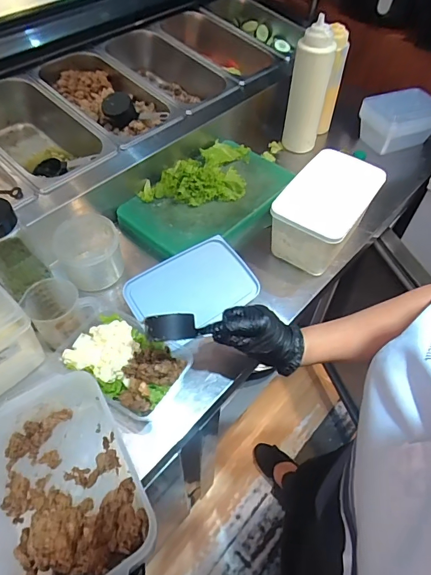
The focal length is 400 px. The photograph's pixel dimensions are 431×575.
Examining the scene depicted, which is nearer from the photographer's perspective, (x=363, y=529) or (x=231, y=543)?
(x=363, y=529)

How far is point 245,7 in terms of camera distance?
47.41 inches

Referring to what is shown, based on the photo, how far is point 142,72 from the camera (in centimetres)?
104.1

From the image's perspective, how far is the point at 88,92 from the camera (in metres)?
0.882

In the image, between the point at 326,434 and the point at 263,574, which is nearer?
the point at 263,574

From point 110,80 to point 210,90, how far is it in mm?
257

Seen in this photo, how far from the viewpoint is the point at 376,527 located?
0.757 ft

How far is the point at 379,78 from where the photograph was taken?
110.1 cm

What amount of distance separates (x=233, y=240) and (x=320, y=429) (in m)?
0.873

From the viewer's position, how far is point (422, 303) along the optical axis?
18.65 inches

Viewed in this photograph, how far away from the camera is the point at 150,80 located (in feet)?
3.484

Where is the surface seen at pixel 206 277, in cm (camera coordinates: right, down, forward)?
(-1.6, -1.7, 68.5)

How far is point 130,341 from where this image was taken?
57.1 cm

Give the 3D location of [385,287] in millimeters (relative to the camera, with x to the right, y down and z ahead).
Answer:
(375, 1, 889)

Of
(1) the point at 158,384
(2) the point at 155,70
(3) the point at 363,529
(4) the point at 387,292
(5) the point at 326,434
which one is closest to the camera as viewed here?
(3) the point at 363,529

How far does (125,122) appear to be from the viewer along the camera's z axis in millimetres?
822

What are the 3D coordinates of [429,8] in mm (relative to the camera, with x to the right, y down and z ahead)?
(523, -680, 983)

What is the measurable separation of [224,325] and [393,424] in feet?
0.900

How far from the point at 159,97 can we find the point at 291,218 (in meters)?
0.438

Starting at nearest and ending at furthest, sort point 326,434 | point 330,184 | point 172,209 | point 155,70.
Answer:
point 330,184
point 172,209
point 155,70
point 326,434

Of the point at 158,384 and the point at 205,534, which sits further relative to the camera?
the point at 205,534

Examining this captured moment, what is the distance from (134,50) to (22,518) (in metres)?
1.010

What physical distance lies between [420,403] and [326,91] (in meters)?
0.833
